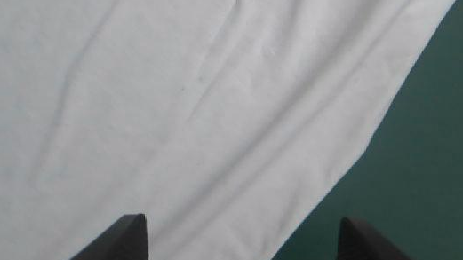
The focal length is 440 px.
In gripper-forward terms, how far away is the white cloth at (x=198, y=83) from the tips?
About 0.198 m along the axis.

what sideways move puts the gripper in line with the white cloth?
Should be 0.030 m left.

